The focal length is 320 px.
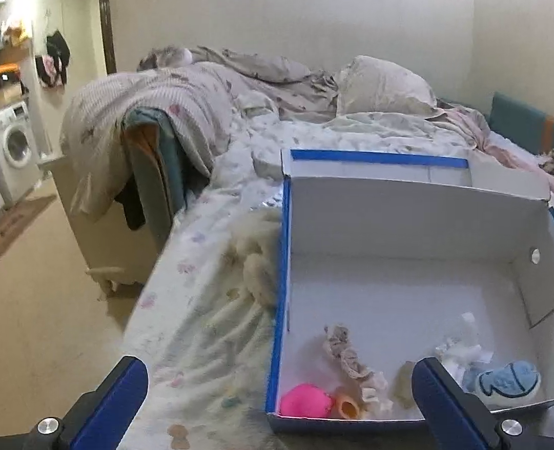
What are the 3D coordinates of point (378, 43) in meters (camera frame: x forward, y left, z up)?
(1.503, -0.559, 1.040)

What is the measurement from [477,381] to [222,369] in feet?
0.848

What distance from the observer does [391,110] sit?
111.3cm

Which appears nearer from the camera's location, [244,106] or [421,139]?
[421,139]

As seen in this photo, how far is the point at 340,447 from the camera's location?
22.7 centimetres

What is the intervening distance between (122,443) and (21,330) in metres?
1.141

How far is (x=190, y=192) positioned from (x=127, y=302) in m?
0.633

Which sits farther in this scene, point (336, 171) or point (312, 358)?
point (336, 171)

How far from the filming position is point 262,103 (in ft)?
3.708

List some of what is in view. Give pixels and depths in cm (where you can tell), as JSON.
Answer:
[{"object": "floor", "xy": [27, 285], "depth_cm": 113.8}, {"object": "washing machine", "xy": [15, 145]}, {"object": "bed sheet", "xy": [201, 326], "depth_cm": 35.3}, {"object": "rumpled duvet", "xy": [160, 107], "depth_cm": 51.4}, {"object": "blue fish plush", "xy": [507, 380], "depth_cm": 19.3}, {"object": "pillow", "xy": [380, 86], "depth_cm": 113.6}]

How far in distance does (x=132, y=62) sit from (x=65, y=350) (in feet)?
4.851

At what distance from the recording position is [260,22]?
1434 millimetres

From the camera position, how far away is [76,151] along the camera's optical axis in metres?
0.666

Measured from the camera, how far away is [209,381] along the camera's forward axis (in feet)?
0.963

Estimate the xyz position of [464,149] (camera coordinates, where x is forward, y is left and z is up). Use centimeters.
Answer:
(90.1, -61.5, 26.8)

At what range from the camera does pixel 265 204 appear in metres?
0.605

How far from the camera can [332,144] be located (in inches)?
34.90

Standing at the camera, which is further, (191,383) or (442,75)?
(442,75)
